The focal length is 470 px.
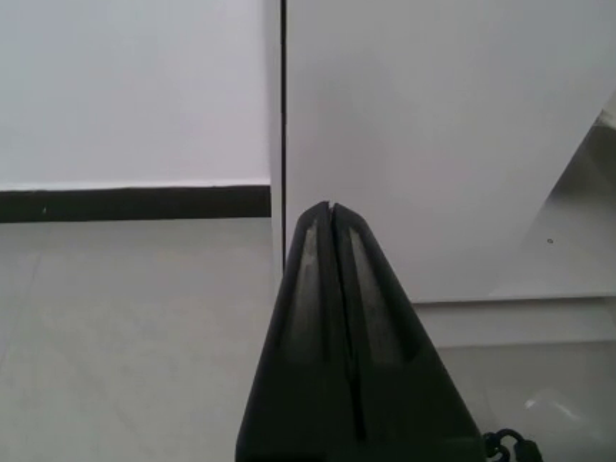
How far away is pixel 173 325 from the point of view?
0.706 meters

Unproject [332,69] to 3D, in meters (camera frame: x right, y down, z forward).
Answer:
(0.016, -0.118, 0.342)

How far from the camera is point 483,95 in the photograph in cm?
36.9

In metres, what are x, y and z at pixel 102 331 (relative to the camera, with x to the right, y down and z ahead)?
(-0.318, 0.154, 0.693)

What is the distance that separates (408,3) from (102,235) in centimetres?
66.8

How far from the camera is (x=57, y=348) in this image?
673mm

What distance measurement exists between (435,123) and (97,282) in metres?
0.600

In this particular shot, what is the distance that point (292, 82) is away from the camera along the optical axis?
34.6 centimetres

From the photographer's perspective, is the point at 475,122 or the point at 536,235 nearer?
the point at 475,122

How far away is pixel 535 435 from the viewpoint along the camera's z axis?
0.650 metres

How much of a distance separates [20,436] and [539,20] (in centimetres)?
74.3

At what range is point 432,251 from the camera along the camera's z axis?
51.4cm

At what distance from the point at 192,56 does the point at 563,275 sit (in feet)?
1.911

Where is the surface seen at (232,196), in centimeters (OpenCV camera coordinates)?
(-13.4, -5.9, 79.6)

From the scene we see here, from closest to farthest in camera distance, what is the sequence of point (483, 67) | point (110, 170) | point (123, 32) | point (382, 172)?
point (483, 67) < point (382, 172) < point (123, 32) < point (110, 170)

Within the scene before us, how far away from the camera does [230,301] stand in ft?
2.415

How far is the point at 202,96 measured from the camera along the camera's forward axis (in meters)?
0.669

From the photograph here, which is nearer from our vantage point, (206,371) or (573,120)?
(573,120)

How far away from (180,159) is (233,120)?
116mm

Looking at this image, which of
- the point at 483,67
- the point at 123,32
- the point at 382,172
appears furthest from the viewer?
the point at 123,32

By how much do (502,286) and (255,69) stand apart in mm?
442

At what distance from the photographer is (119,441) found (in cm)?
59.9

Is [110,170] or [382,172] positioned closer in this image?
[382,172]
